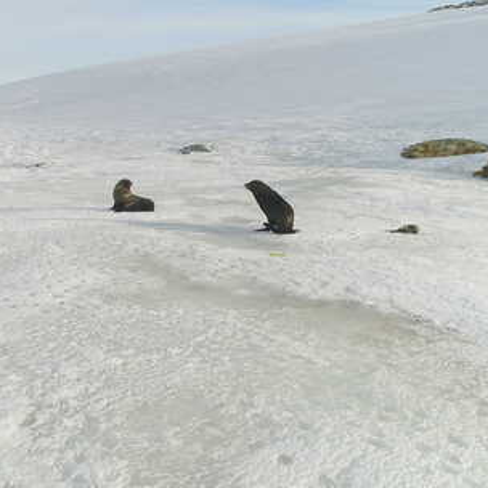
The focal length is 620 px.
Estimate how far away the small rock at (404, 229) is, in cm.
713.7
